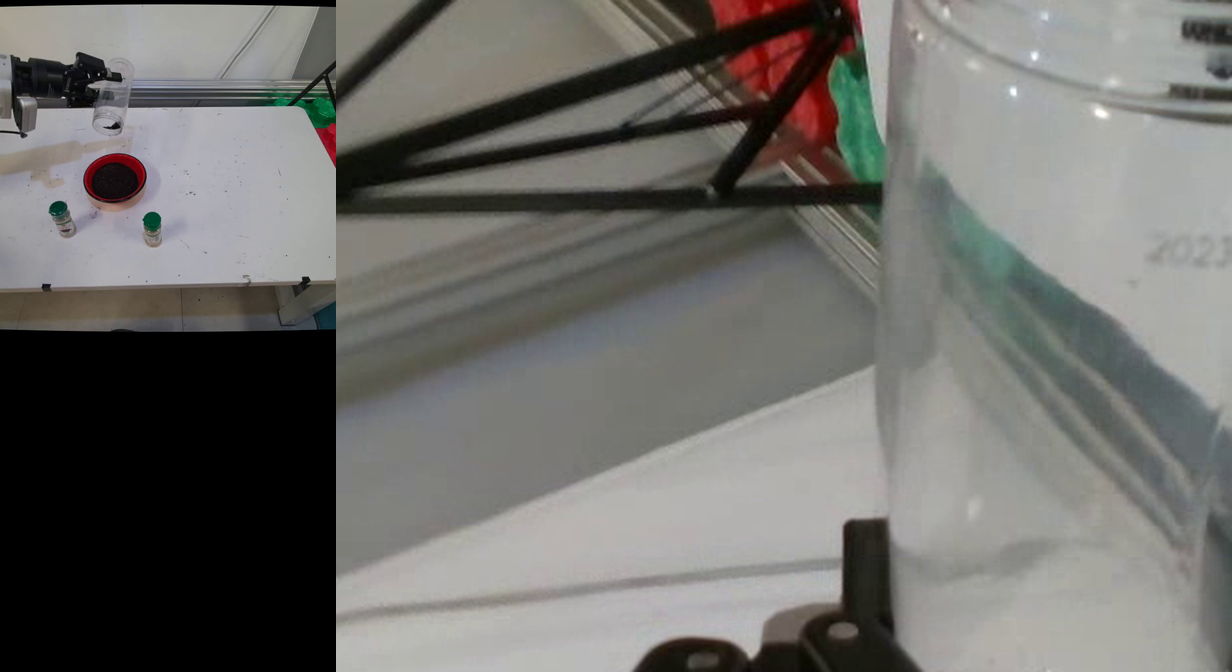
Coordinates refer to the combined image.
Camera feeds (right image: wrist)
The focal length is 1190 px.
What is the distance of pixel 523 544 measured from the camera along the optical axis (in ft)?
2.91

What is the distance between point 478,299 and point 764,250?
270mm

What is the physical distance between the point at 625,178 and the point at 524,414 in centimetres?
38.2

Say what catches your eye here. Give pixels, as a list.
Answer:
- jar [1126,330]

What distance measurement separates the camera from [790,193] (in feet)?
2.80

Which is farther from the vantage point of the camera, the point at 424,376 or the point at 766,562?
the point at 424,376

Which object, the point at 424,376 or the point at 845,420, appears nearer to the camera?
the point at 845,420

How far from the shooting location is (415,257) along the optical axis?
3.731 feet

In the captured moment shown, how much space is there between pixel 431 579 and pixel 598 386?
235mm

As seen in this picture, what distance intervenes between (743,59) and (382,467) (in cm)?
53.9

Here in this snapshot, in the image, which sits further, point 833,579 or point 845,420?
point 845,420

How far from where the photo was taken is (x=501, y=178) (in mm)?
1354

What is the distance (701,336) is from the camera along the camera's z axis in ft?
3.53

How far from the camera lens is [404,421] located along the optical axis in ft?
3.41

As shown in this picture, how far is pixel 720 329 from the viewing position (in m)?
1.08

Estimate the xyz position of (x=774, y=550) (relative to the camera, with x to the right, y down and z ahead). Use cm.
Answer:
(-0.7, 15.2, 84.4)

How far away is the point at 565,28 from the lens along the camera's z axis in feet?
5.98

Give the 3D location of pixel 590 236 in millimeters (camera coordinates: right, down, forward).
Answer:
(-183, -94, 1141)
